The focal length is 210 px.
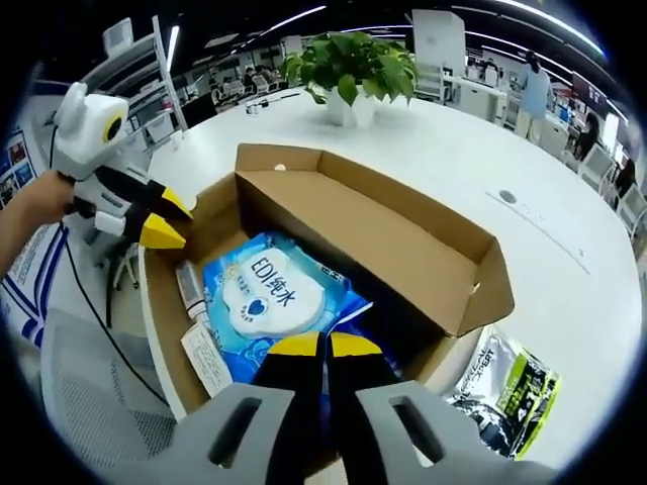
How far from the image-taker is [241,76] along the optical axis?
167.27 inches

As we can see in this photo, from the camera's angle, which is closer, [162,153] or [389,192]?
[389,192]

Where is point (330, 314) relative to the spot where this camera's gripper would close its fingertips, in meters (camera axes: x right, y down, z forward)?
(-0.008, -0.005, 0.006)

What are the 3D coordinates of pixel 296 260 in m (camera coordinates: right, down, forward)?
(-0.024, 0.019, 0.182)

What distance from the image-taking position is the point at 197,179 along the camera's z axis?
18.81 inches

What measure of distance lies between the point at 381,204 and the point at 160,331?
0.289m

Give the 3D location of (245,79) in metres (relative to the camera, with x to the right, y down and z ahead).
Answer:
(-2.151, -4.329, 4.293)

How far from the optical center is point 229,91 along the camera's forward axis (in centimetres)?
438.7

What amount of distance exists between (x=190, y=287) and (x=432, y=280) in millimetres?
249

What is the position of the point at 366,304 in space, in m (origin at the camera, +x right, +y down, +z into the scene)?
(0.027, 0.042, 0.130)

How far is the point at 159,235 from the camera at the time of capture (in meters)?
0.152

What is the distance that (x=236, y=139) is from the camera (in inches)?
24.99

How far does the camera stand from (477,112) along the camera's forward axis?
1.857 meters

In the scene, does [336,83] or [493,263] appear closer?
[493,263]

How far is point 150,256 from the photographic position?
187 mm

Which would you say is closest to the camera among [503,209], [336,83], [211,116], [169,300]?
[169,300]

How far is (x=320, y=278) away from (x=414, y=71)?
0.614 meters

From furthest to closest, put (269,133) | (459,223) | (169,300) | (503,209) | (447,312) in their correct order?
(269,133) → (503,209) → (459,223) → (169,300) → (447,312)

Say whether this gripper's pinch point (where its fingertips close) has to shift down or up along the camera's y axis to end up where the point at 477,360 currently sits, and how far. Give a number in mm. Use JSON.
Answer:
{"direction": "down", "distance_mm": 64}

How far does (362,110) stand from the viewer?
509 mm

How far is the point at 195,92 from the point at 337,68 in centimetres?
615.2

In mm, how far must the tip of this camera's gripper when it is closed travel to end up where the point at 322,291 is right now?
29

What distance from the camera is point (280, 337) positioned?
13.0cm

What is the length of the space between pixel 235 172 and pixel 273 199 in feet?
0.326

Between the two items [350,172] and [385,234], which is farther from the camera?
[350,172]

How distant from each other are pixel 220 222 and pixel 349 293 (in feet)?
0.713

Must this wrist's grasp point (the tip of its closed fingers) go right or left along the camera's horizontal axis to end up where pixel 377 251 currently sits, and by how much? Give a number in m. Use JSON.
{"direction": "right", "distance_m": 0.029}
